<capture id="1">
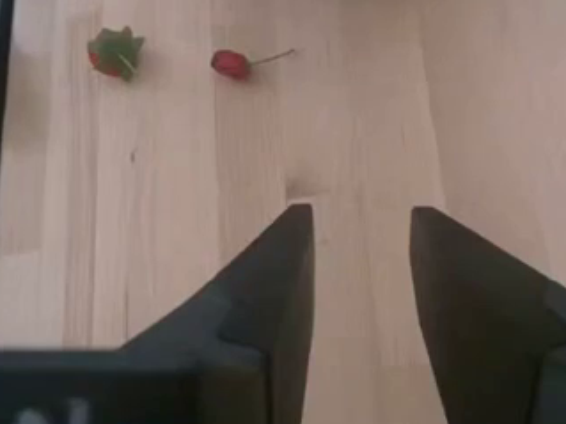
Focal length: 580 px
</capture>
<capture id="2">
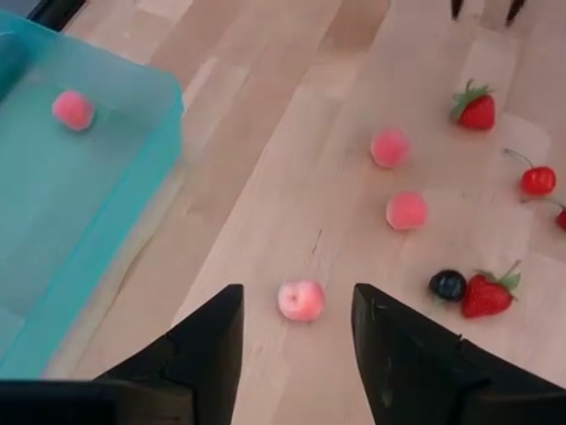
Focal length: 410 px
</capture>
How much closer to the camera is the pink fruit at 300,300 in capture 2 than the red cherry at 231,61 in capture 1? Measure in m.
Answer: 0.076
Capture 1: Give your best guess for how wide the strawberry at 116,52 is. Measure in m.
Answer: 0.034
